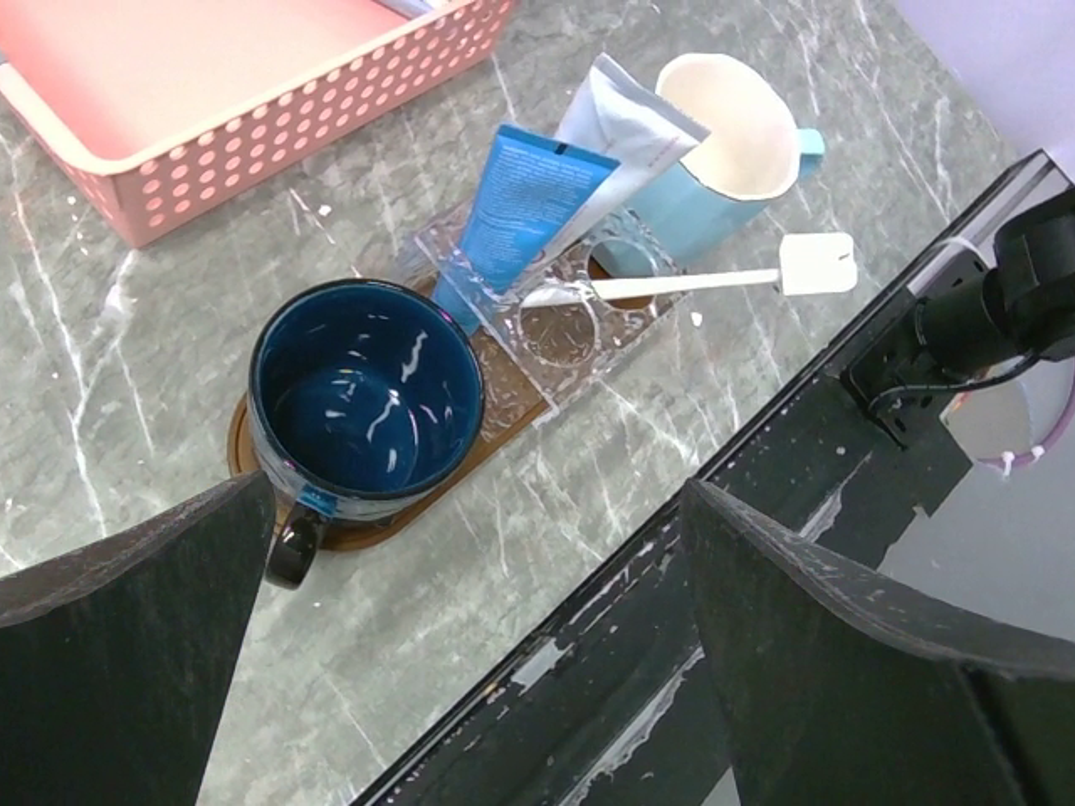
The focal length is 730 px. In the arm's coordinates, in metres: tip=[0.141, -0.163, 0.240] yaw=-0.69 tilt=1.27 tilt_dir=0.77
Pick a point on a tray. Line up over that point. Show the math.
Tray: pixel (182, 96)
Where the gripper would land: (331, 601)
Error right in the picture ≈ -0.108 m
Error up in the picture ≈ 0.270 m
Picture right, in the arm's axes = (cos(yaw), sin(yaw)) = (cos(-0.69), sin(-0.69)) = (0.771, -0.637)
Picture up, in the arm's axes = (-sin(yaw), cos(yaw)) = (0.637, 0.771)
Move = error right * picture right + error up * picture up = -0.108 * (0.771, -0.637) + 0.270 * (0.637, 0.771) = (0.089, 0.277) m
New position = tip + move = (0.141, -0.163) + (0.089, 0.277) = (0.230, 0.114) m
Distance to move = sqrt(0.089^2 + 0.277^2) = 0.291 m
Already lined up (within 0.02 m)? 0.291 >= 0.02, so no
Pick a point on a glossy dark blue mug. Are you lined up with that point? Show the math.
Glossy dark blue mug: pixel (365, 373)
Where the gripper would land: (331, 601)
Error right in the picture ≈ 0.000 m
Error up in the picture ≈ 0.100 m
Picture right, in the arm's axes = (cos(yaw), sin(yaw)) = (cos(-0.69), sin(-0.69)) = (0.771, -0.637)
Picture up, in the arm's axes = (-sin(yaw), cos(yaw)) = (0.637, 0.771)
Move = error right * picture right + error up * picture up = 0.000 * (0.771, -0.637) + 0.100 * (0.637, 0.771) = (0.064, 0.077) m
New position = tip + move = (0.141, -0.163) + (0.064, 0.077) = (0.205, -0.086) m
Distance to move = sqrt(0.064^2 + 0.077^2) = 0.100 m
Lined up (within 0.02 m)? 0.100 >= 0.02, so no
